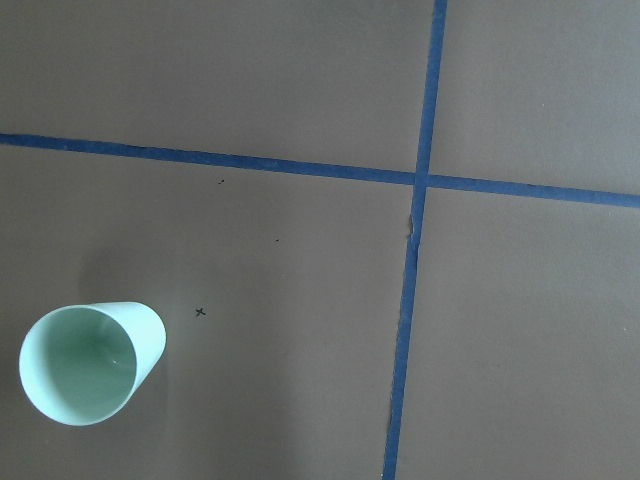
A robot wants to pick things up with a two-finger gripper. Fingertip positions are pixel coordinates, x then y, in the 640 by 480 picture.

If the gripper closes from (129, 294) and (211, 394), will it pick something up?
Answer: No

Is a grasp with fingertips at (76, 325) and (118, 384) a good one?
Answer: No

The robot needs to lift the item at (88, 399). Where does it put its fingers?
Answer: [[65, 297], [129, 412]]

